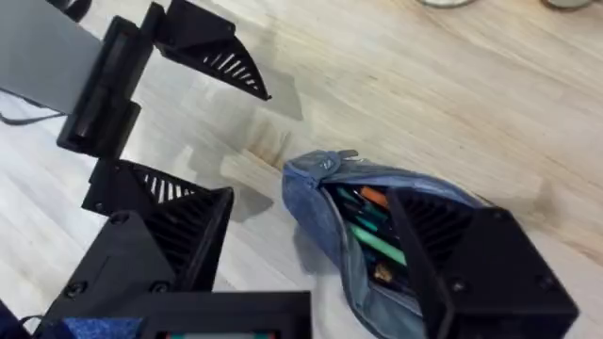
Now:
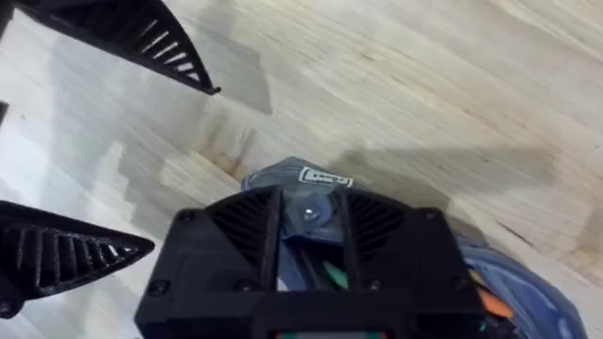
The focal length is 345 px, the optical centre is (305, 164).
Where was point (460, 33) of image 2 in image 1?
[438, 58]
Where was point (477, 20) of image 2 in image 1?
[450, 48]
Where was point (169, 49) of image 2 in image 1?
[240, 71]
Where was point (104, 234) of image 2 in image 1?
[199, 186]
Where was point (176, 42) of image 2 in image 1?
[244, 67]
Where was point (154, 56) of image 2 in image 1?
[232, 75]
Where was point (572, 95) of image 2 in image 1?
[522, 98]
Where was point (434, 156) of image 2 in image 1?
[423, 146]
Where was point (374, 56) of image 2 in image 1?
[377, 76]
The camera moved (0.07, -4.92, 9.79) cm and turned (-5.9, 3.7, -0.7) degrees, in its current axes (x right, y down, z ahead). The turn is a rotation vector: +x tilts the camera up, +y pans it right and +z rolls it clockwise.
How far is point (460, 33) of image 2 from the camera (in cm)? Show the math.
Match in image 1: (438, 58)
Lens distortion: small
Corrected for the turn = (438, 58) rotated by (5.9, -3.7, 0.7) degrees = (419, 22)
Shift in x = 419 - 460 = -41 px
Pixels from centre = 419 - 305 = 114 px
Depth = (focal length × move right - pixels from centre × move ahead) / shift = (345 × 0.07 - 114 × 9.79) / (-41) = (24.15 - 1116.06) / (-41) = -1091.91 / (-41) = 26.6 cm
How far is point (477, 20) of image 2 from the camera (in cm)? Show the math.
Match in image 1: (450, 48)
Lens distortion: small
Corrected for the turn = (450, 48) rotated by (5.9, -3.7, 0.7) degrees = (431, 12)
Shift in x = 431 - 477 = -46 px
Pixels from centre = 431 - 305 = 126 px
Depth = (focal length × move right - pixels from centre × move ahead) / shift = (345 × 0.07 - 126 × 9.79) / (-46) = (24.15 - 1233.54) / (-46) = -1209.39 / (-46) = 26.3 cm
